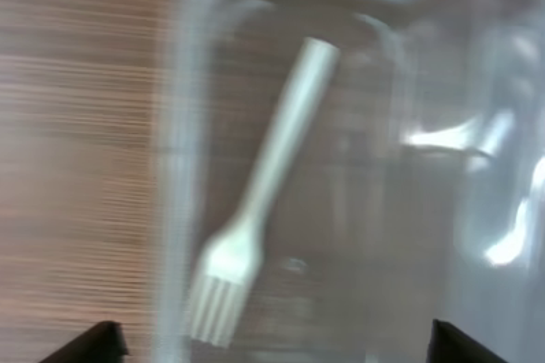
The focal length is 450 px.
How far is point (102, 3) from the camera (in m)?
0.226
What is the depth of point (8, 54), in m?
0.221
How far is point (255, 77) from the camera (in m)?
0.241
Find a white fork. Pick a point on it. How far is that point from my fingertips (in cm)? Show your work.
Where the fingertips would meet: pixel (275, 343), depth ≈ 9.5 cm
White fork: pixel (230, 258), depth ≈ 24.9 cm
Ahead = object depth - fingertip depth = 24.9 - 9.5 = 15.4 cm
Right of the fingertips ≈ -2.7 cm
Down from the fingertips ≈ 0.6 cm
Distance = √(ahead² + right² + down²) = √(15.4² + (-2.7)² + 0.6²) = 15.6 cm
